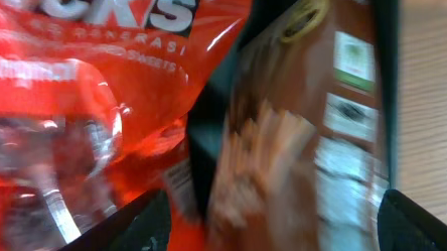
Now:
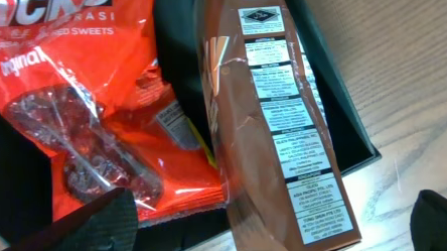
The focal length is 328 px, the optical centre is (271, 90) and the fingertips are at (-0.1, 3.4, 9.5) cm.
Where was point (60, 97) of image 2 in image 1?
[71, 130]
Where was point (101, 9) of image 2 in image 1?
[173, 38]
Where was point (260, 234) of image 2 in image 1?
out of view
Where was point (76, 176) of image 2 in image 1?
[22, 228]
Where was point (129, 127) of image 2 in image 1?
[130, 182]
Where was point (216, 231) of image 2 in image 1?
out of view
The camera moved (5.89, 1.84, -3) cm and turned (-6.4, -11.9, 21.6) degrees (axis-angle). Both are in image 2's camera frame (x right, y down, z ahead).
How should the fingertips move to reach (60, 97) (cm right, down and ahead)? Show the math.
Match in image 1: (71, 130)
Lens distortion: small
With the camera's turn undone = (71, 130) rotated by (6.4, 11.9, -21.6) degrees = (175, 143)
Shift in x = 175 - 60 = 115 px
Pixels from centre = 175 - 271 = -96 px
Depth = (focal length · move right - pixels from centre · move ahead) / shift = (328 · 5.89 - (-96) · (-3)) / 115 = (1931.92 - 288) / 115 = 1643.92 / 115 = 14.3 cm
Right of the camera = (x - centre x) · depth / focal length = (60 - 271) · 14.3 / 328 = -9.2 cm
Down from the camera = (y - centre y) · depth / focal length = (97 - 90) · 14.3 / 328 = 0.3 cm
Offset = (right, down, depth) - fingertips = (-9.2, 0.3, 14.3) - (-0.1, 3.4, 9.5) = (-9.1, -3.1, 4.8) cm
Between the fingers? no
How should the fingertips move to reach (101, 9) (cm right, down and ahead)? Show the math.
Match in image 1: (173, 38)
Lens distortion: small
With the camera's turn undone = (173, 38) rotated by (6.4, 11.9, -21.6) degrees = (223, 30)
Shift in x = 223 - 101 = 122 px
Pixels from centre = 223 - 271 = -48 px
Depth = (focal length · move right - pixels from centre · move ahead) / shift = (328 · 5.89 - (-48) · (-3)) / 122 = (1931.92 - 144) / 122 = 1787.92 / 122 = 14.7 cm
Right of the camera = (x - centre x) · depth / focal length = (101 - 271) · 14.7 / 328 = -7.6 cm
Down from the camera = (y - centre y) · depth / focal length = (9 - 90) · 14.7 / 328 = -3.6 cm
Offset = (right, down, depth) - fingertips = (-7.6, -3.6, 14.7) - (-0.1, 3.4, 9.5) = (-7.5, -7.0, 5.2) cm
Between the fingers? no
